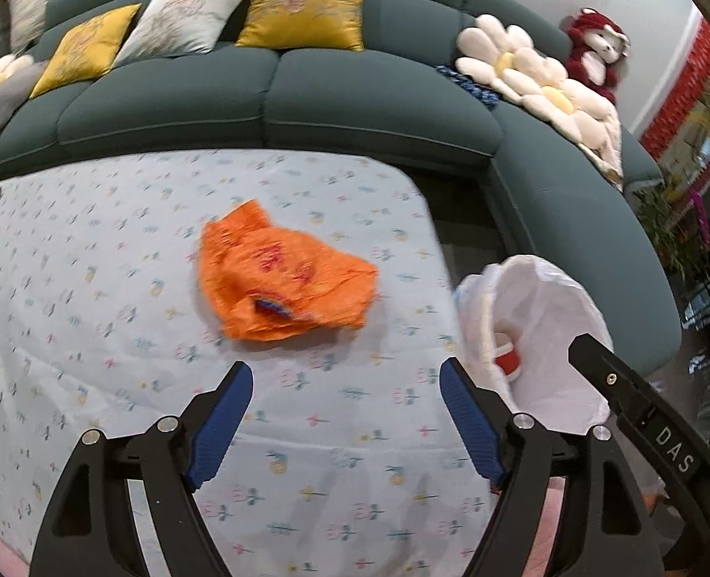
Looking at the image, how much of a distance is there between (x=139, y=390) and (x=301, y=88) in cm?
72.8

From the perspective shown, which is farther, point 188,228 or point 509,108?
point 509,108

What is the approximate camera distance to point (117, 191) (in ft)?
0.943

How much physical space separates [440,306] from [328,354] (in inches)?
5.02

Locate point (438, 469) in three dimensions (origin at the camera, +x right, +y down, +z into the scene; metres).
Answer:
(0.073, 0.157, 0.218)

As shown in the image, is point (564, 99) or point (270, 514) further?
point (564, 99)

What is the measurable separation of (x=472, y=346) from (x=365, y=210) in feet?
0.645

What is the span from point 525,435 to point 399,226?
30.0cm

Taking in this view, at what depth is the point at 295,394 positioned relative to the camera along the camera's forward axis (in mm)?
230

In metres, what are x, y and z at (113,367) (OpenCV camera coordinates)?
(-0.216, 0.073, 0.195)

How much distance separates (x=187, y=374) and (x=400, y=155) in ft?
2.539

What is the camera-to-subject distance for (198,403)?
0.083m

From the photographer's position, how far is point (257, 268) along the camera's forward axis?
23.5cm

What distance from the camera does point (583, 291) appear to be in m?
0.333

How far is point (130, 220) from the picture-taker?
27.2 cm

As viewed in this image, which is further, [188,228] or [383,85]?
[383,85]

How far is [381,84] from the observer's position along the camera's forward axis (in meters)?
0.678

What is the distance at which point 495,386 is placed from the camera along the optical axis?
237 mm

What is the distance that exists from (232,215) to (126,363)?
17.6 cm

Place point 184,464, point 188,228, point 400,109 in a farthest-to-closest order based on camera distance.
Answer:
1. point 400,109
2. point 188,228
3. point 184,464

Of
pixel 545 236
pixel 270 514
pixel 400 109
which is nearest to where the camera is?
pixel 270 514

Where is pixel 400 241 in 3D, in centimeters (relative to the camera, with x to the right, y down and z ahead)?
(5.2, -5.3, 33.3)

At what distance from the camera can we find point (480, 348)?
0.259 meters
